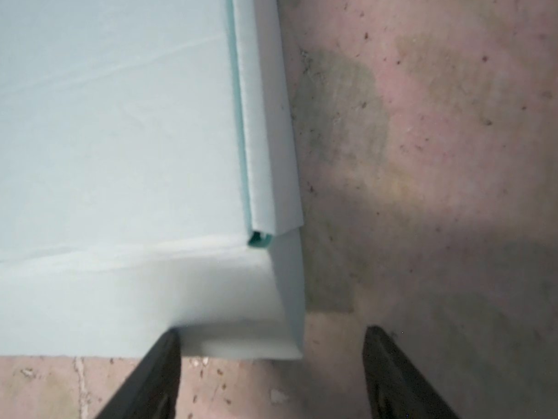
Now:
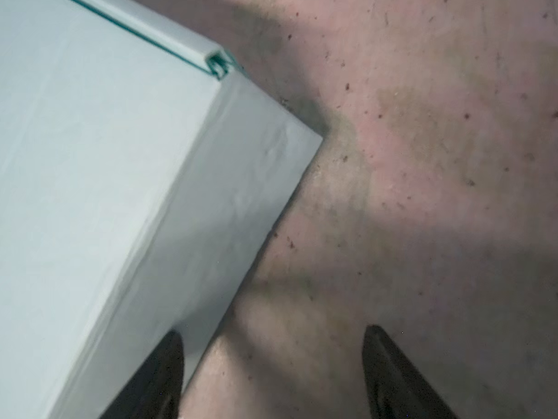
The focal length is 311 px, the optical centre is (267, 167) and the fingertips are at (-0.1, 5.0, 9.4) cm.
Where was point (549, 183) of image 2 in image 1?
out of view
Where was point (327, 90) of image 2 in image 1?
[346, 40]
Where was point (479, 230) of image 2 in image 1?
[497, 167]
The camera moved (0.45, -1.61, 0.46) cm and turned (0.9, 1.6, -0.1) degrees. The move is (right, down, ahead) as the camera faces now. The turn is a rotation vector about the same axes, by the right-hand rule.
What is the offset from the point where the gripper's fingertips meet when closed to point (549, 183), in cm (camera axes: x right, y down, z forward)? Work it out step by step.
In image 1: out of view, so can't triangulate
Depth ≈ 9.0 cm
Right of the camera = (x - centre x) × depth / focal length = (549 - 267) × 9.0 / 311 = 8.2 cm
Down from the camera = (y - centre y) × depth / focal length = (183 - 167) × 9.0 / 311 = 0.5 cm
Offset = (right, down, depth) - fingertips = (8.2, 0.5, 9.0) - (-0.1, 5.0, 9.4) = (8.3, -4.5, -0.4) cm
Between the fingers? no
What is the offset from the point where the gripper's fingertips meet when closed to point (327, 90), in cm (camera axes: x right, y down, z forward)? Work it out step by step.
In image 1: (346, 40)
Lens distortion: small
With the camera's turn undone = (346, 40) rotated by (-0.9, -1.6, 0.1) degrees = (337, 47)
Parallax in y = 47 - 90 = -43 px
Pixels from centre = 47 - 167 = -120 px
Depth = (focal length × move down - pixels from centre × move ahead) / parallax = (311 × (-1.61) - (-120) × 0.46) / (-43) = (-500.71 - (-55.2)) / (-43) = -445.51 / (-43) = 10.4 cm
Right of the camera ≈ 2.0 cm
Down from the camera ≈ -2.4 cm
Offset = (right, down, depth) - fingertips = (2.0, -2.4, 10.4) - (-0.1, 5.0, 9.4) = (2.1, -7.4, 1.0) cm
Between the fingers? no
